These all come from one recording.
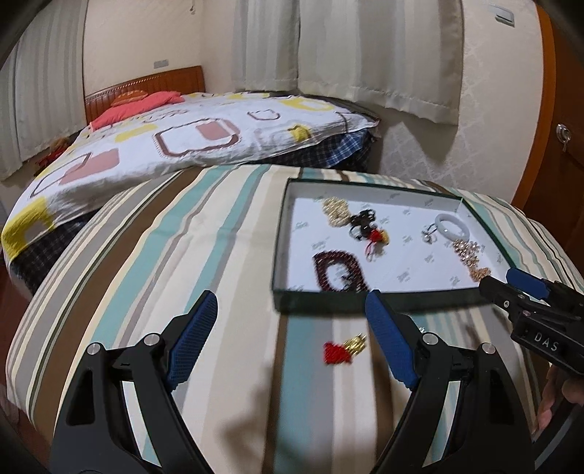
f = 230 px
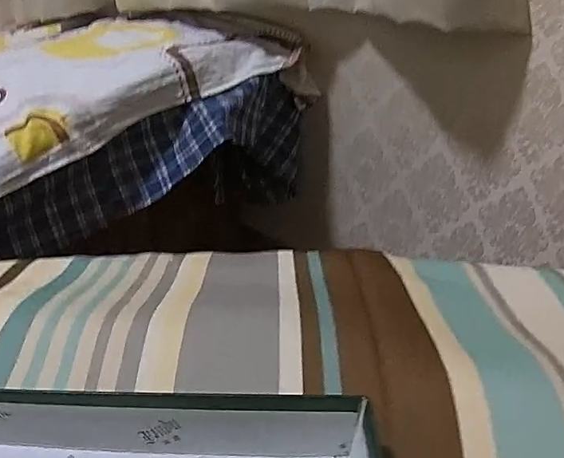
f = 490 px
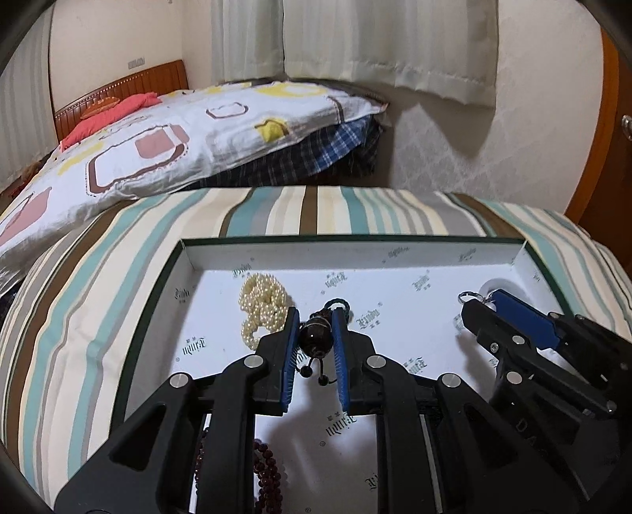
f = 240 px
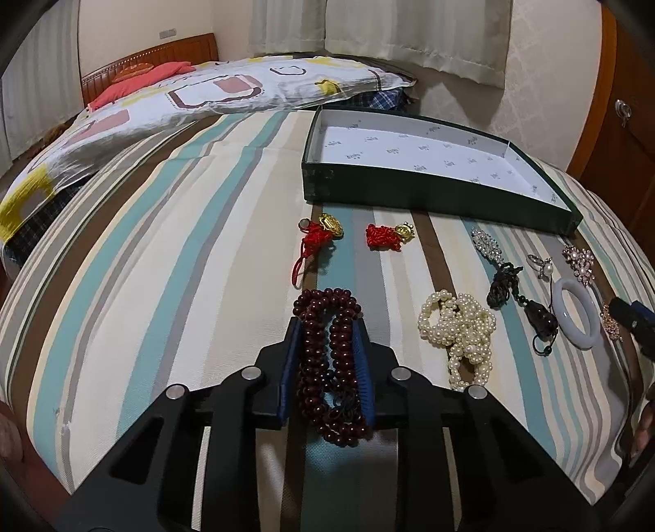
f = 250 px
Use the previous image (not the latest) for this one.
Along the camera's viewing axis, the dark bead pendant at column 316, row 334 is 0.105 m out.
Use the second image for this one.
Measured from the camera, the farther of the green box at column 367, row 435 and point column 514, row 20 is point column 514, row 20.
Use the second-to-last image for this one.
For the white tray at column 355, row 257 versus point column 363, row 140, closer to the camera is the white tray at column 355, row 257.
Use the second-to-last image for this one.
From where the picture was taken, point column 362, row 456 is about 0.098 m away.
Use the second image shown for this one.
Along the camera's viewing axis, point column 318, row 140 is 0.897 m out.
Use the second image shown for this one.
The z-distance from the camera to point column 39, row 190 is 0.586 m.
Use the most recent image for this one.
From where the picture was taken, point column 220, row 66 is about 1.026 m away.
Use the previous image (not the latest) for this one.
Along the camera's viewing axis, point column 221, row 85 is 1.116 m out.
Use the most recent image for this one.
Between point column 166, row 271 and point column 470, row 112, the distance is 1.073 m.
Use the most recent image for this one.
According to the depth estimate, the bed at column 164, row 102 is 0.435 m from the camera.
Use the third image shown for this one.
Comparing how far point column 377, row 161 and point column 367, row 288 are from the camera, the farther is point column 377, row 161.
